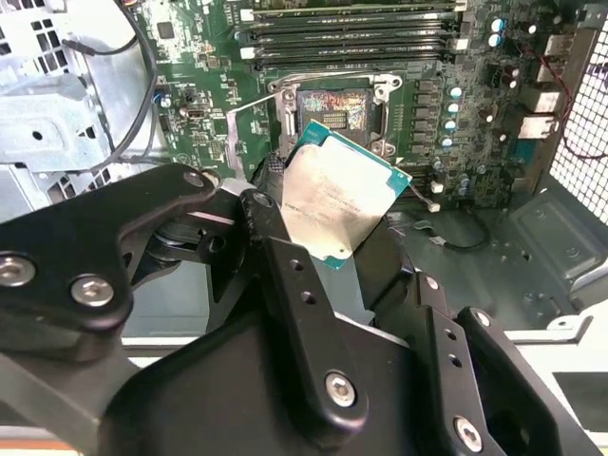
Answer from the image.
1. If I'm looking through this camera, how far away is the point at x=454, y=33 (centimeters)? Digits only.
26.0
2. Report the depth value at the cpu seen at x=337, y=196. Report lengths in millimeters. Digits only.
142
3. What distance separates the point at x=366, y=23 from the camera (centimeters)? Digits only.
26.2
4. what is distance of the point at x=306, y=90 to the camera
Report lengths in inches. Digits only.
11.3
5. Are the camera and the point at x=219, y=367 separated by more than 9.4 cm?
no
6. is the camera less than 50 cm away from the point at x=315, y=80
yes
